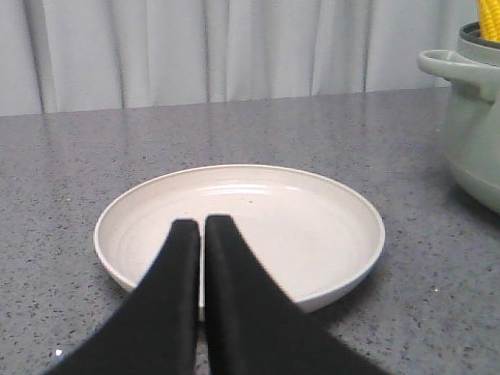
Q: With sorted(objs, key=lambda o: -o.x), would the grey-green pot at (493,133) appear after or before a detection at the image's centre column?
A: before
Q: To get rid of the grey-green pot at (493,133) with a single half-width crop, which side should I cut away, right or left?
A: right
